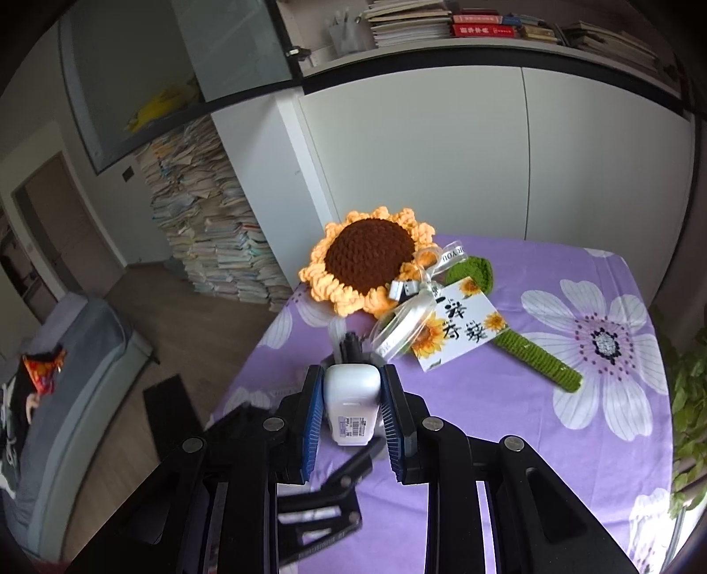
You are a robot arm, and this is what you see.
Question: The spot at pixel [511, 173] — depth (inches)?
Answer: ~19.2 in

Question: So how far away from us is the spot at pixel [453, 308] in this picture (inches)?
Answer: ~11.9 in

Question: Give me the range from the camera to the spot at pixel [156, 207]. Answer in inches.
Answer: ~43.9 in

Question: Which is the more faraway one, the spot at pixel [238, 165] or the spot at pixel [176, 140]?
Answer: The spot at pixel [176, 140]

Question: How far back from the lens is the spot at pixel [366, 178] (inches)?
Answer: ~25.5 in

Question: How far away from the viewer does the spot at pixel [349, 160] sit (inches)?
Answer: ~24.5 in

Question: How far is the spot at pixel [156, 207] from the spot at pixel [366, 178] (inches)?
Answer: ~46.8 in

